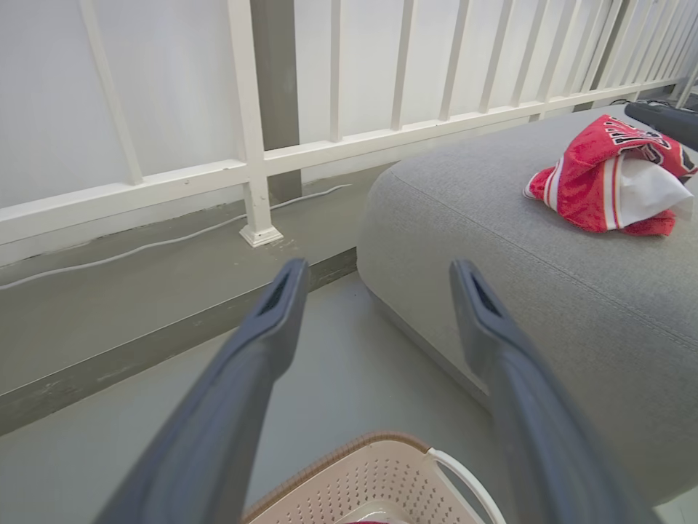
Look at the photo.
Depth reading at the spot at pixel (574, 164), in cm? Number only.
38.1
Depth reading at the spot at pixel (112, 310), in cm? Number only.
61.3
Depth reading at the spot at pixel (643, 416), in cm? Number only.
32.8
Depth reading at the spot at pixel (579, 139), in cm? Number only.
40.0
